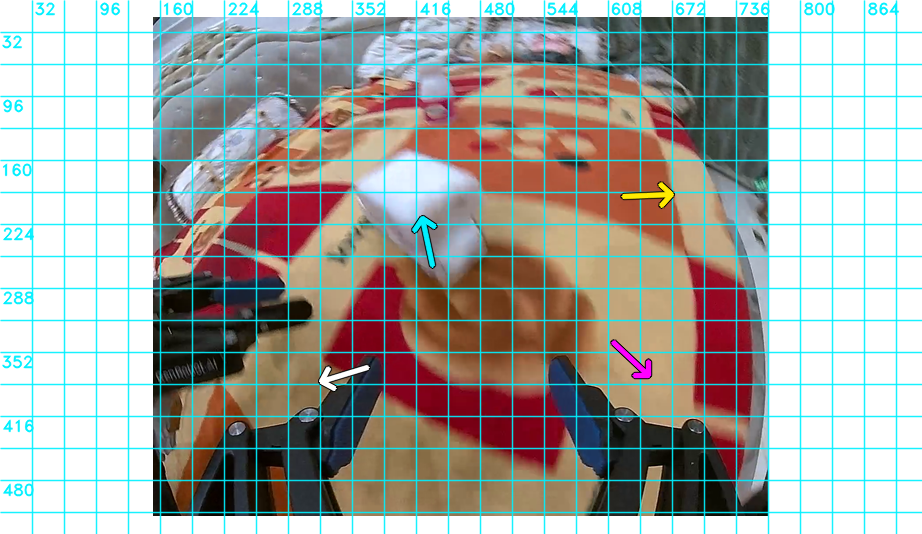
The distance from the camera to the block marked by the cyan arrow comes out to 15.5 centimetres.
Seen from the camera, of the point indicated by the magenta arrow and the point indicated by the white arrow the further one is the point indicated by the white arrow.
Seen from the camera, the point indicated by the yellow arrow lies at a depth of 21.3 centimetres.
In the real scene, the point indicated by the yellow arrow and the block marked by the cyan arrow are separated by 25.1 centimetres, point to point.
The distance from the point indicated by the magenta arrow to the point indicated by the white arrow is 20.2 centimetres.
